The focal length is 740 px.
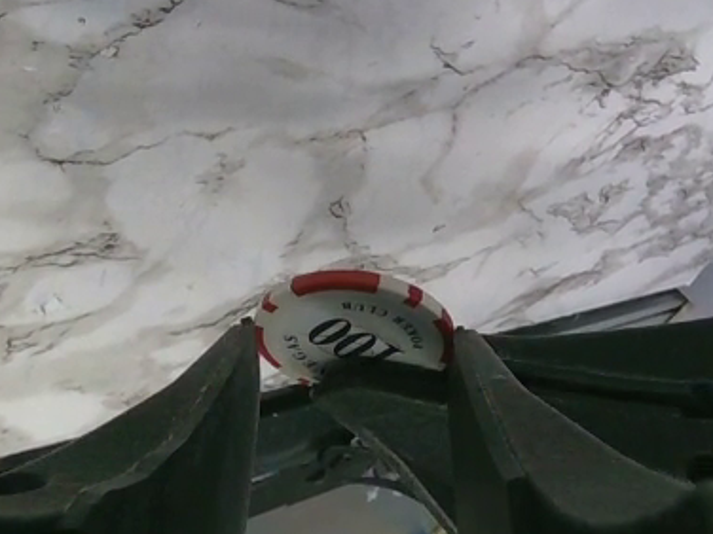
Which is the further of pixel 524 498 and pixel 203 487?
pixel 203 487

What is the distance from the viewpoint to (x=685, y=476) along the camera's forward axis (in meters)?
0.149

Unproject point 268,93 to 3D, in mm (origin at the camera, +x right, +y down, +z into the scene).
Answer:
(-26, -52, 223)

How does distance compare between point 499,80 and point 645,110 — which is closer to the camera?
point 499,80

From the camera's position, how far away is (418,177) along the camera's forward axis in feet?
0.983

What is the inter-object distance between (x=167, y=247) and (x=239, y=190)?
0.101 feet

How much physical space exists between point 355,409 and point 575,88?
0.213m

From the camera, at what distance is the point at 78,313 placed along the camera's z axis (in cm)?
25.3

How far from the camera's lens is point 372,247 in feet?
1.056

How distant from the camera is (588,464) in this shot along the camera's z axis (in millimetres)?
78

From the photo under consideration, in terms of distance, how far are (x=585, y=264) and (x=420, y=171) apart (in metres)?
0.226

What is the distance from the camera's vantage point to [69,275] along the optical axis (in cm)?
23.7

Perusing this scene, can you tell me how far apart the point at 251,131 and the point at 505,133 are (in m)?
0.125

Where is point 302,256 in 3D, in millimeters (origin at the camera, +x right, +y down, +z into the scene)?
(-21, -4, 299)

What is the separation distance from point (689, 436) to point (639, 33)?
0.210 meters

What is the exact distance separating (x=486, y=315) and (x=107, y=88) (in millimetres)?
308

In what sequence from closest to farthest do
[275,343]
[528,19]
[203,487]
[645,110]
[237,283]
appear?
[203,487]
[275,343]
[528,19]
[237,283]
[645,110]

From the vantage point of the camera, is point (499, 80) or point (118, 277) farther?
point (499, 80)

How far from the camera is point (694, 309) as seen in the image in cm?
69.3

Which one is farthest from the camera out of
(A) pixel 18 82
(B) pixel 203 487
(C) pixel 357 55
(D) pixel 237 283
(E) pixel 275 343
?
(D) pixel 237 283

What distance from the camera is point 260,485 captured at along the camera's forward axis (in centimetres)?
45.1

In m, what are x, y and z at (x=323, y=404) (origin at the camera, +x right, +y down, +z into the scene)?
(-0.007, 0.028, 0.155)

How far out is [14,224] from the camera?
0.210 metres
